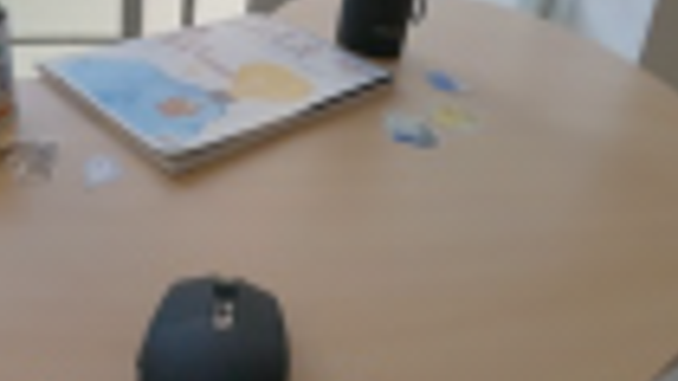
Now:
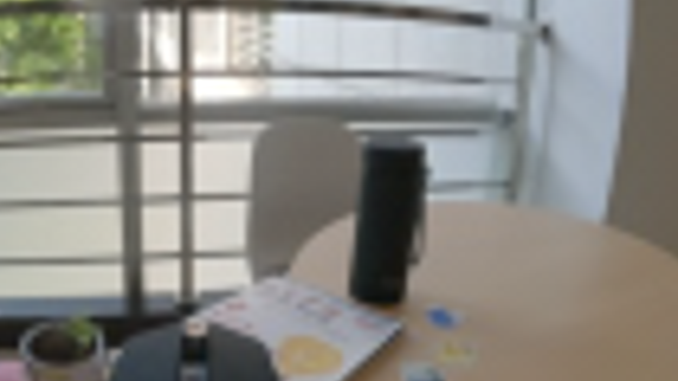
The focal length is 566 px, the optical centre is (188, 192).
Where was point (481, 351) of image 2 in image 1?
[485, 124]
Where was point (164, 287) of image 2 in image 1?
hidden
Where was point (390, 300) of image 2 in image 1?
[384, 55]
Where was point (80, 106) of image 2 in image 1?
out of view
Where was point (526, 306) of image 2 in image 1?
[543, 99]
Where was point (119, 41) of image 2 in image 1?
out of view
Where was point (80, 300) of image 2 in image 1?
hidden
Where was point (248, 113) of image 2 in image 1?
out of view
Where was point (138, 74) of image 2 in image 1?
out of view
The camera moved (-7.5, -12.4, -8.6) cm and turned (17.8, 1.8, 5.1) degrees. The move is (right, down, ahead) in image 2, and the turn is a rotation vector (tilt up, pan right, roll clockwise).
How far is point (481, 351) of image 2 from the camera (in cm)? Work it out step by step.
In image 1: (485, 124)
Lens distortion: too large to triangulate
Depth ≈ 58.5 cm
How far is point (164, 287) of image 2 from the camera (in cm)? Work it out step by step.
In image 1: hidden, so can't triangulate
Depth ≈ 200.0 cm
